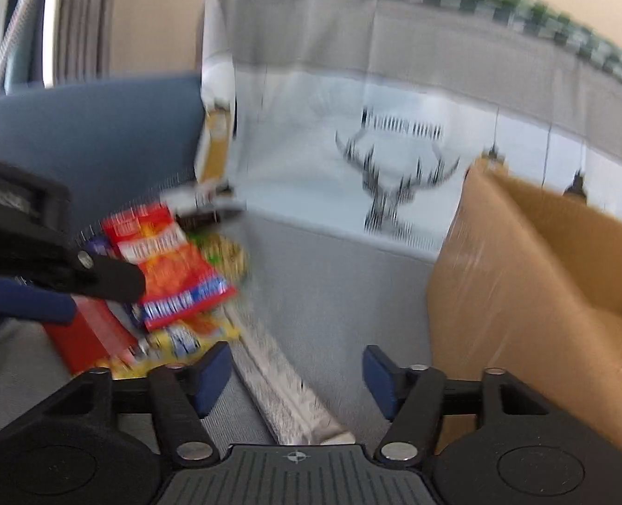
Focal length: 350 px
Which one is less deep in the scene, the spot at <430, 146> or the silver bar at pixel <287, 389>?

The silver bar at pixel <287, 389> is nearer.

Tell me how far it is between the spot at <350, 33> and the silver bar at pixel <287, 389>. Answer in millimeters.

My estimate is 527 millimeters.

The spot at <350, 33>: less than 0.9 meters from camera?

yes

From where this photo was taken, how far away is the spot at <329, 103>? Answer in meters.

The depth is 0.507 meters.

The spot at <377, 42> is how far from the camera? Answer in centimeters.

I'd say 47.8 centimeters.

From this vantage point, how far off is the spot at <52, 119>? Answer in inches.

8.1 inches from the camera.

